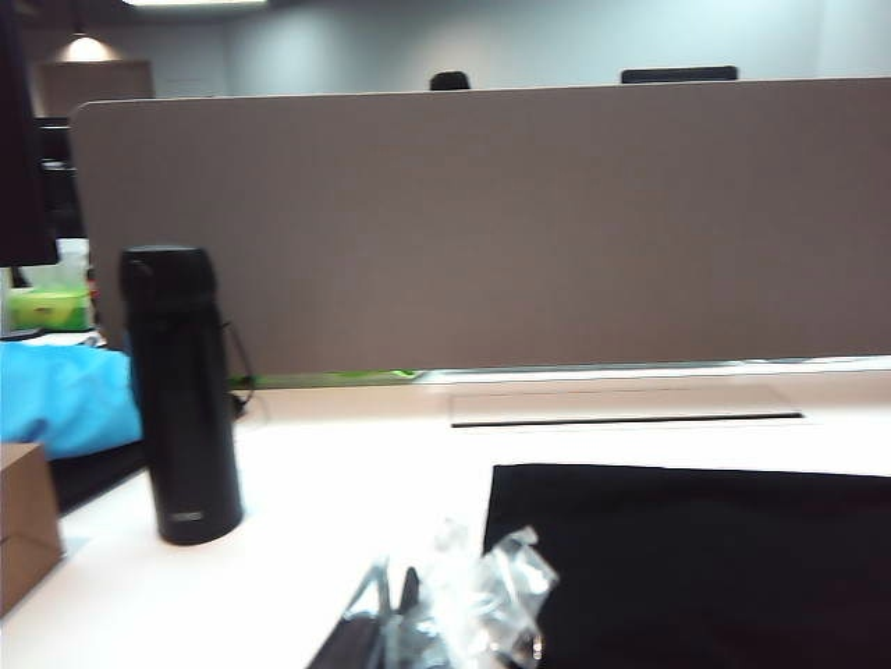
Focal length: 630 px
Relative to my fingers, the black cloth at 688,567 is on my right.
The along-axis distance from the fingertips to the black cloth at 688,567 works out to nine inches.
